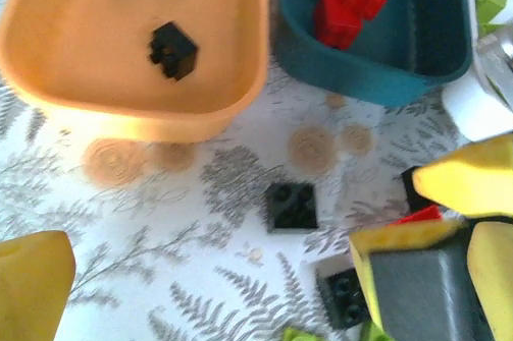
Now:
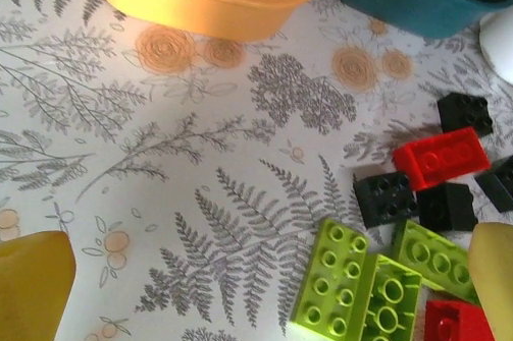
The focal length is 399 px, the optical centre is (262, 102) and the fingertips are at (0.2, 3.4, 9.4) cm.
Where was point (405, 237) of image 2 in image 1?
[372, 337]
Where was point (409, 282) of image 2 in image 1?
out of view
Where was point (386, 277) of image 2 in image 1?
out of view
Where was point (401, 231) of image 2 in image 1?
[367, 331]
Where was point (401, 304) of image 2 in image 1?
out of view
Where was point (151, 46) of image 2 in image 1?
[100, 158]
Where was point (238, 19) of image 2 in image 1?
[183, 127]
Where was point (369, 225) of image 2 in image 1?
[335, 326]
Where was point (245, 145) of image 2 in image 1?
[200, 253]
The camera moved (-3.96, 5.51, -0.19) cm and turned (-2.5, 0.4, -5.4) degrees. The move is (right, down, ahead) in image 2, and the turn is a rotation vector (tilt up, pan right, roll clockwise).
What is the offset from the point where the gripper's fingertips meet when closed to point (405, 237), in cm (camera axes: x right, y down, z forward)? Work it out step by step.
In image 1: (372, 337)
Lens distortion: small
Corrected for the turn = (372, 337) rotated by (2.5, -0.4, 5.4) degrees = (345, 323)
Parallax in y = 323 - 237 = 86 px
Pixels from centre = 323 - 102 = 221 px
Depth = (focal length * move down - pixels from centre * move ahead) / parallax = (399 * 5.51 - 221 * (-0.19)) / 86 = (2198.49 - (-41.99)) / 86 = 2240.48 / 86 = 26.1 cm
Right of the camera = (x - centre x) * depth / focal length = (405 - 262) * 26.1 / 399 = 9.4 cm
Down from the camera = (y - centre y) * depth / focal length = (237 - 102) * 26.1 / 399 = 8.8 cm
Offset = (right, down, depth) - fingertips = (9.4, 8.8, 26.1) - (0.2, 3.4, 9.4) = (9.2, 5.4, 16.7) cm
If I closed now, would that point be between the fingertips? no
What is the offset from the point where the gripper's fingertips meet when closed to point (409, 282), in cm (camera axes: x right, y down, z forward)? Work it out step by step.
In image 1: out of view, so can't triangulate
Depth by eye ≈ 23.7 cm
Right of the camera = (x - centre x) * depth / focal length = (409 - 262) * 23.7 / 399 = 8.7 cm
Down from the camera = (y - centre y) * depth / focal length = (282 - 102) * 23.7 / 399 = 10.7 cm
Offset = (right, down, depth) - fingertips = (8.7, 10.7, 23.7) - (0.2, 3.4, 9.4) = (8.5, 7.3, 14.3) cm
If I closed now, would that point be between the fingertips? no
